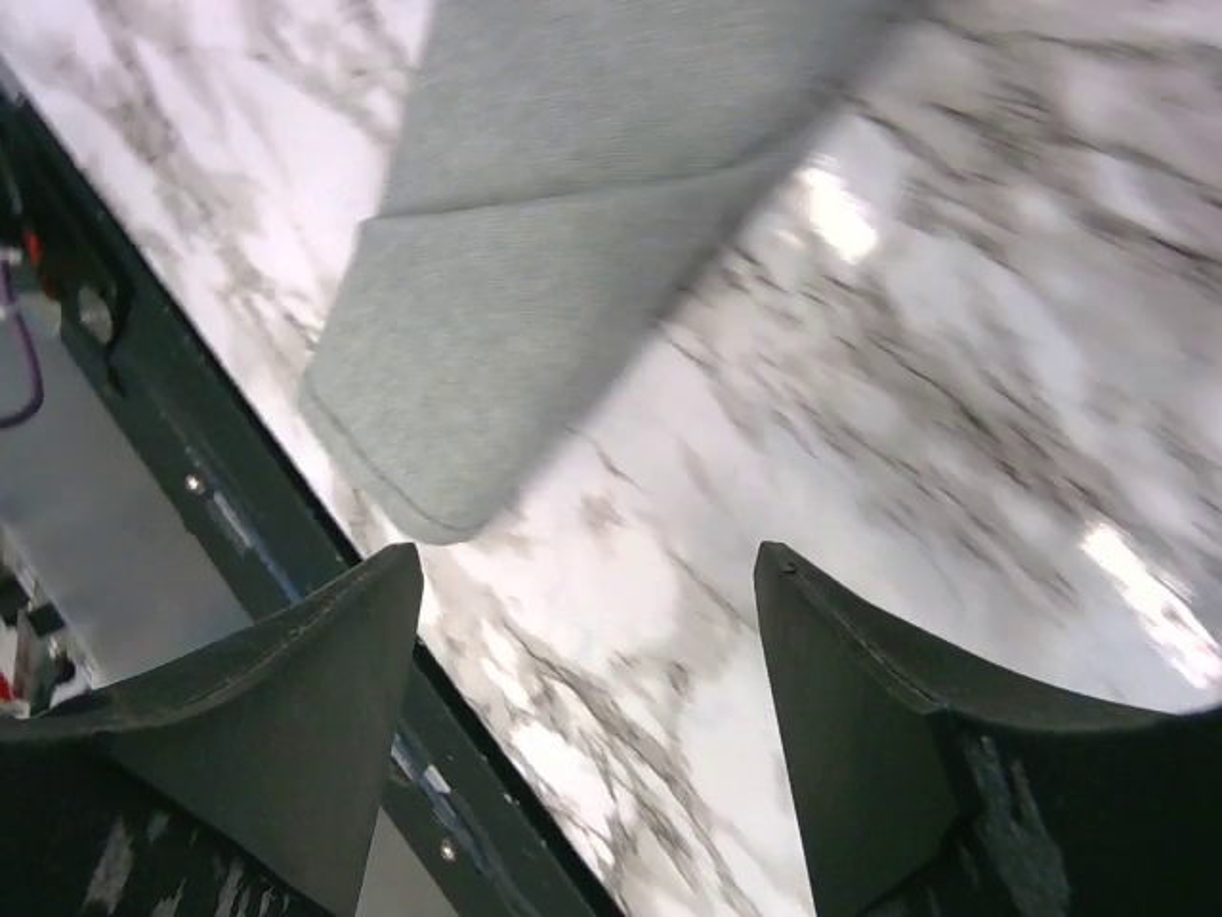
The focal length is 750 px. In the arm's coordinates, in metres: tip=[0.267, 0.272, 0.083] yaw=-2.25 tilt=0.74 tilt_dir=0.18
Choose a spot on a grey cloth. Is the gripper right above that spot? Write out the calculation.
Grey cloth: at (592, 142)
Spot straight below the gripper: (740, 449)
Offset right in the image ≈ -0.042 m
Offset up in the image ≈ 0.076 m
Image right, in the arm's axes = (cos(yaw), sin(yaw)) = (cos(-2.25), sin(-2.25)) = (-0.628, -0.778)
Image up, in the arm's axes = (-sin(yaw), cos(yaw)) = (0.778, -0.628)
Move = offset right × image right + offset up × image up = -0.042 × (-0.628, -0.778) + 0.076 × (0.778, -0.628) = (0.086, -0.015) m
Goal = tip + move = (0.267, 0.272) + (0.086, -0.015) = (0.353, 0.257) m
Distance to move = √(0.086² + (-0.015)²) = 0.087 m
Lined up (within 0.02 m)? 0.087 ≥ 0.02, so no
